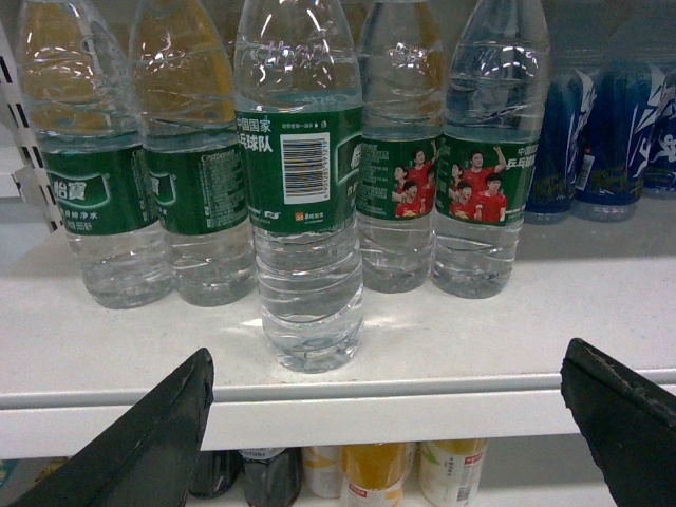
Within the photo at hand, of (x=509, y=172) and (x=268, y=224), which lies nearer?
(x=268, y=224)

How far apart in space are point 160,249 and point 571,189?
1.246 feet

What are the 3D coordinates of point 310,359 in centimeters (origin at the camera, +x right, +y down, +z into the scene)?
(-2.0, 5.5, 24.5)

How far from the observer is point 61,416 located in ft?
0.771

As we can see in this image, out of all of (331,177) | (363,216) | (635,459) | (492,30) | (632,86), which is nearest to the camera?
(635,459)

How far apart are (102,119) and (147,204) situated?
0.192 feet

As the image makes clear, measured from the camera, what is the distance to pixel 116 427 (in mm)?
73

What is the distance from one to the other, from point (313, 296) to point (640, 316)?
0.767 ft

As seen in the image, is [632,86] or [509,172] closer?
[509,172]

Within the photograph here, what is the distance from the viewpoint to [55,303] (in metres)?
0.313

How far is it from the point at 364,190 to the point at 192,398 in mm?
217

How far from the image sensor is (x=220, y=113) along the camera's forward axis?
25.2 centimetres

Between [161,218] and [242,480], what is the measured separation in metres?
0.360

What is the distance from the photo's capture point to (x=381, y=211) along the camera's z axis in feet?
0.938

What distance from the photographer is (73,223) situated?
0.270m

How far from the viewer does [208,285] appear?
0.983ft

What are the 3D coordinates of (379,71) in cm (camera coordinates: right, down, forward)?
(2.0, -11.4, 24.7)

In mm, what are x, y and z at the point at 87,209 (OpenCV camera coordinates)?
(-162, -35, 263)

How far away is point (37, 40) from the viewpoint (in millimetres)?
232

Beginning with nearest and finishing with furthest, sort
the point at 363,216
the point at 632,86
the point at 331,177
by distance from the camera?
the point at 331,177 < the point at 363,216 < the point at 632,86

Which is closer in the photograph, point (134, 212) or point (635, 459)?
point (635, 459)

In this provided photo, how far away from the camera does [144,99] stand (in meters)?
0.245

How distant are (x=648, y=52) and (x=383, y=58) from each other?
0.273 m
